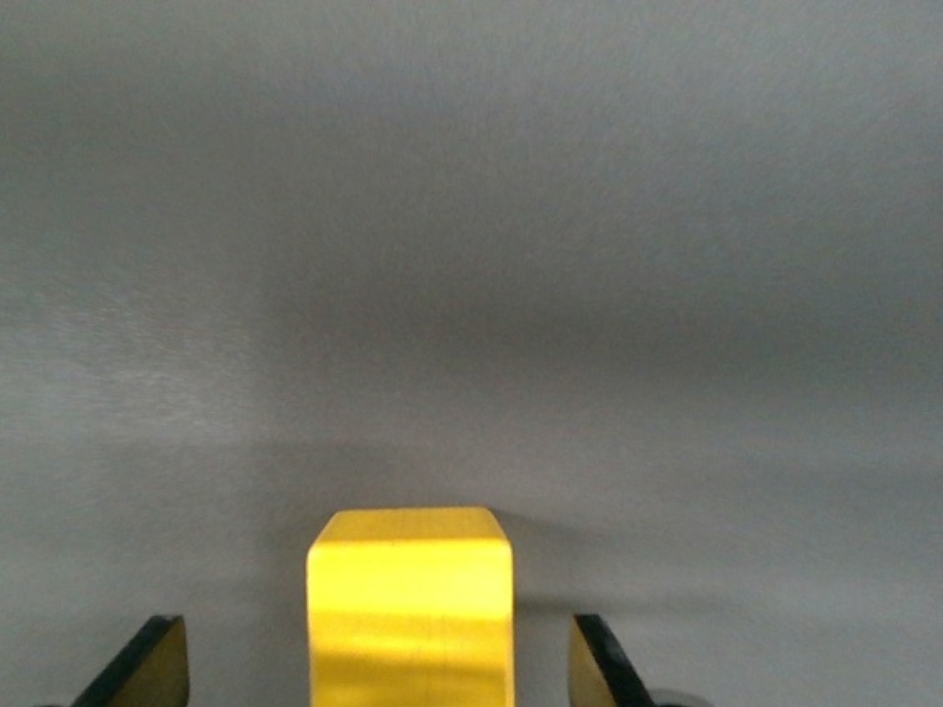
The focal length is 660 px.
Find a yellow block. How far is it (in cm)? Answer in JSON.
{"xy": [409, 586], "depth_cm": 14.7}
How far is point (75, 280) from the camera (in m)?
0.195
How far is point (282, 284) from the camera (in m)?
0.195
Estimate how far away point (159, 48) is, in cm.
19.5
